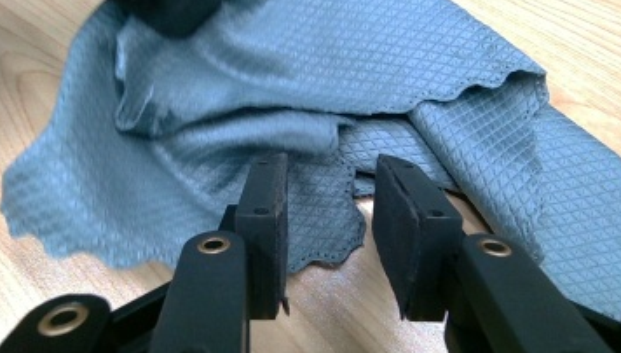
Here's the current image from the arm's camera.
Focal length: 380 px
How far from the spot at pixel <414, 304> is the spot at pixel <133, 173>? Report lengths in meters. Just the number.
0.074

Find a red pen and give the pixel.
not found

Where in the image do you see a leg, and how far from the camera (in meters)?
not in frame

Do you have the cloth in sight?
yes

